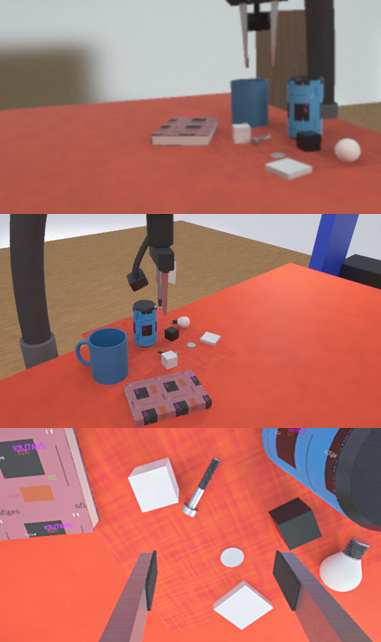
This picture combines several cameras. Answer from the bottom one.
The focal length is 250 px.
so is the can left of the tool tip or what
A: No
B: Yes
A
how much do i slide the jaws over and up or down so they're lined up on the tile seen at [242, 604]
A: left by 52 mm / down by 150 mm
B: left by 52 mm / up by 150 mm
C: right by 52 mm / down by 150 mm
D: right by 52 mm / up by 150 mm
C
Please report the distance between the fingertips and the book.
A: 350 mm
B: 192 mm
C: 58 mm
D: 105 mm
B
